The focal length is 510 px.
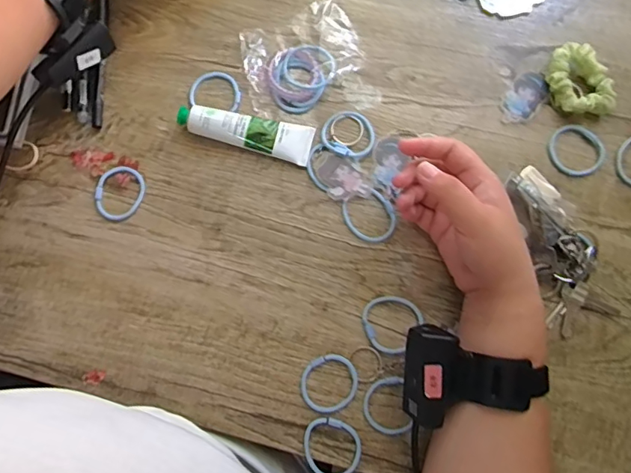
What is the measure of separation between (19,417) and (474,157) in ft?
1.120

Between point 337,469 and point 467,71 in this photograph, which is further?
point 467,71

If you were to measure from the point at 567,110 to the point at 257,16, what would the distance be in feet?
0.987

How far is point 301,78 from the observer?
1.553ft

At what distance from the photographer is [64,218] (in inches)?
18.15

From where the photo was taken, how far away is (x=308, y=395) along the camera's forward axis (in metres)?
0.427

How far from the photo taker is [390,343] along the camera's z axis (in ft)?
1.425

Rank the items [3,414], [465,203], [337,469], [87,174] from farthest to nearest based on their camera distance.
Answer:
[87,174], [337,469], [465,203], [3,414]

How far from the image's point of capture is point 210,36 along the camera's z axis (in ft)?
1.612

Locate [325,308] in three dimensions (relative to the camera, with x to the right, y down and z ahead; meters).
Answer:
(0.008, 0.063, 0.443)

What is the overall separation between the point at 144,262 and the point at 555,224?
0.358 m

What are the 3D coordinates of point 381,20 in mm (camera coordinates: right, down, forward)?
(64, -209, 491)

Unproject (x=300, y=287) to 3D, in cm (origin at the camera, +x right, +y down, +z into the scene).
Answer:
(-1.3, 4.5, 44.8)

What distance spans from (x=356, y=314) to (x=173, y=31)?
32.4 cm

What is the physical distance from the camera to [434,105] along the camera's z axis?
1.551ft

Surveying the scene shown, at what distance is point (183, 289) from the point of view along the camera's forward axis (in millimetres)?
447

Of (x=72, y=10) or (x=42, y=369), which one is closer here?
(x=72, y=10)

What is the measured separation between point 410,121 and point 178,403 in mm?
323

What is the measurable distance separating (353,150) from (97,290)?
26.0 centimetres

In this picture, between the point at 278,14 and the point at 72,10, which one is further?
the point at 278,14

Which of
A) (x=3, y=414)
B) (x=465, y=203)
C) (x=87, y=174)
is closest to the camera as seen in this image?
(x=3, y=414)

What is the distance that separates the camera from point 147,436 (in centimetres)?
29.4

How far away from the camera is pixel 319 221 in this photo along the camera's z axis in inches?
17.91
